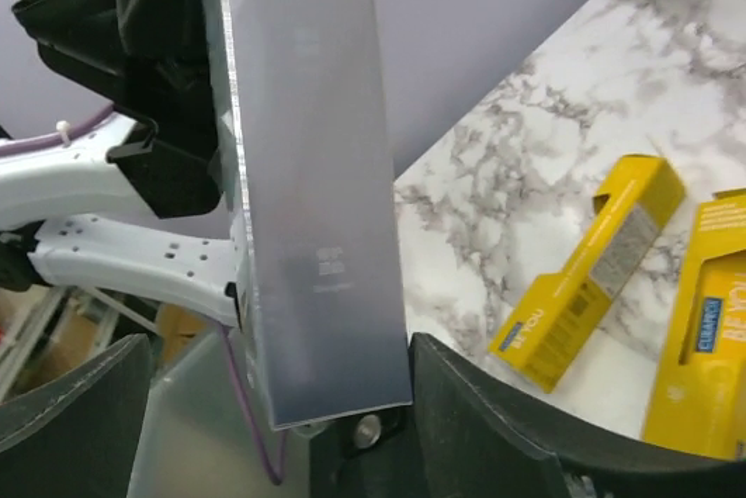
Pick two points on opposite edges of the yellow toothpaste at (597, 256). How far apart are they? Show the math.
Physical size ~ 15.7 cm
Endpoints: (518, 370), (665, 160)
Size in the image = sqrt((665 - 518)**2 + (370 - 160)**2) = 256 px
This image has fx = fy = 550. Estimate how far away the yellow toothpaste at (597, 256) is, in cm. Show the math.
Depth = focal length * physical size / size in the image = 550 * 15.7 / 256 = 33.7 cm
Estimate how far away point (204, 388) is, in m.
0.79
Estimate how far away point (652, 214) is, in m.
0.34
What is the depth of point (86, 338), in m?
2.66
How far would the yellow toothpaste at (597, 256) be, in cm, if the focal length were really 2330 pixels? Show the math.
Depth = focal length * physical size / size in the image = 2330 * 15.7 / 256 = 142.9 cm
